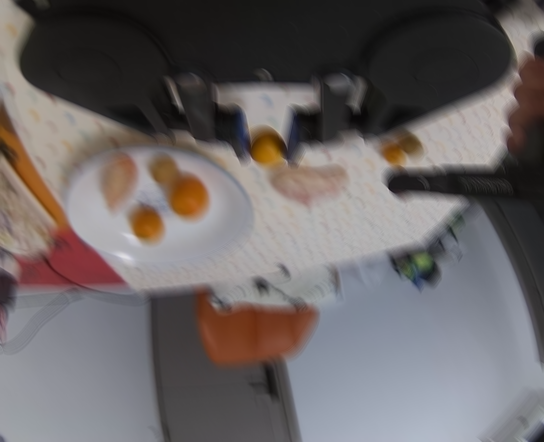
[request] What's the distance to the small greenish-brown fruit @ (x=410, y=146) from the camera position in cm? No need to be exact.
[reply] 25 cm
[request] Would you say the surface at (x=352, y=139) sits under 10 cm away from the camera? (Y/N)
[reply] N
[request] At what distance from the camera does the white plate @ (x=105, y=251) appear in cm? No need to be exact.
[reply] 28 cm
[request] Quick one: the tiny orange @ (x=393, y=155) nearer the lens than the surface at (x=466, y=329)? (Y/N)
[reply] Y
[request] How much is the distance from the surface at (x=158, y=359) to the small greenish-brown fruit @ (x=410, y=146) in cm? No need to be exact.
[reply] 183 cm
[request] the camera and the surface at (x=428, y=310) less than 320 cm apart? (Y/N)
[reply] Y
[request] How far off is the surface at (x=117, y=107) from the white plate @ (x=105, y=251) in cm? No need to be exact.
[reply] 28 cm
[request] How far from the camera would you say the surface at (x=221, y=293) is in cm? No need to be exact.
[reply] 78 cm
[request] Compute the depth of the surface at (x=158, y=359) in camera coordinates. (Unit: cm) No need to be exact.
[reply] 144 cm
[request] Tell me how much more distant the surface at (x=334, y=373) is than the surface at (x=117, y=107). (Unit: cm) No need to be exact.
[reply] 136 cm
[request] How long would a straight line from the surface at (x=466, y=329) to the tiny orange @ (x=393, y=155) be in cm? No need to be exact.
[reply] 223 cm
